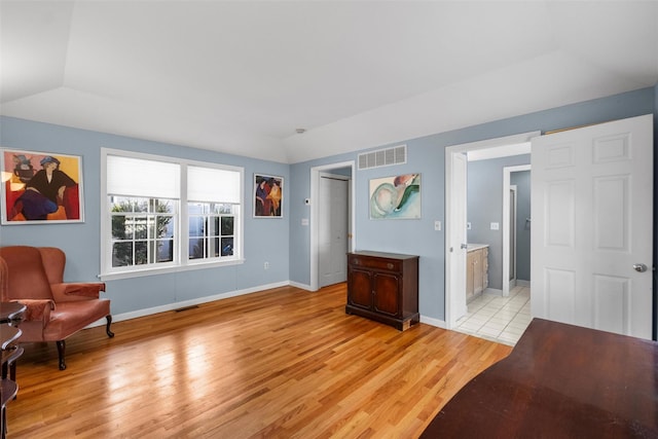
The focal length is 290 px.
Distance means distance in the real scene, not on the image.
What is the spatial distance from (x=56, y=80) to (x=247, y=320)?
10.2 feet

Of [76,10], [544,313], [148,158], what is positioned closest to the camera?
[76,10]

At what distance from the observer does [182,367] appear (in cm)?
258

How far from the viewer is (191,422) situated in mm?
1896

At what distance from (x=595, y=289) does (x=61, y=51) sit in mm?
4533

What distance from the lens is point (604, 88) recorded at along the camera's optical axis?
2459mm

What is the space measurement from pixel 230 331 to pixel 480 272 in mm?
3823

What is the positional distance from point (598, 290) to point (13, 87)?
5.24m

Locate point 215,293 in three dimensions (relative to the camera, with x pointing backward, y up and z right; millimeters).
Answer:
(-4602, -1155, -1773)

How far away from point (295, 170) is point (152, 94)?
9.14ft

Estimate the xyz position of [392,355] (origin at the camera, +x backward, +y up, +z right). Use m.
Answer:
(-2.81, -1.30, 0.60)

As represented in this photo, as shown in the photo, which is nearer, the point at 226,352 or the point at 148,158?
the point at 226,352

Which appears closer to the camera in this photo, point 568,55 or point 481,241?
point 568,55

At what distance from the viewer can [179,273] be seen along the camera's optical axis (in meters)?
4.22

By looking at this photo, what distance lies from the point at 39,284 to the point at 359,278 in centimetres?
346

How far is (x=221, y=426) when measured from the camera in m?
1.86

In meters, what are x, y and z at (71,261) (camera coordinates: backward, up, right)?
(-3.38, -0.48, -2.95)

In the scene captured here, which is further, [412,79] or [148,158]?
[148,158]

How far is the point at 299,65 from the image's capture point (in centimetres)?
243

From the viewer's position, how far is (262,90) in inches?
116

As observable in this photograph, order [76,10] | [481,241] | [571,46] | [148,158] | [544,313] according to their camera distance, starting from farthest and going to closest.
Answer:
[481,241] → [148,158] → [544,313] → [571,46] → [76,10]

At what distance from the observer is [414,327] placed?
11.6 ft

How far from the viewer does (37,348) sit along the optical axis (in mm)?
2963
